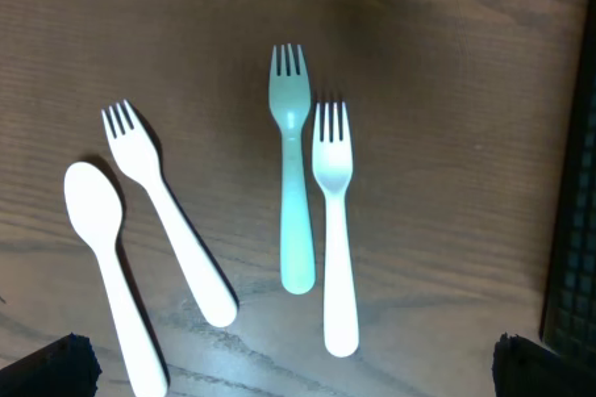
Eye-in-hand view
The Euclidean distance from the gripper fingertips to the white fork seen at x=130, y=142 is 21.4 centimeters.
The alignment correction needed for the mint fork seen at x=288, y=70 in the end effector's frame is 0.1 centimeters left and 3.2 centimeters up.
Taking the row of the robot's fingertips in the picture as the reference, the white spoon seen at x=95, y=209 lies above it.
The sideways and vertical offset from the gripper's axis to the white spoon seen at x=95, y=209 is 12.4 centimeters left and 4.8 centimeters down.
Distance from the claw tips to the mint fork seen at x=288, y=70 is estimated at 21.5 centimeters.
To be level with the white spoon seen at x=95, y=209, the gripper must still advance 17.2 centimeters.
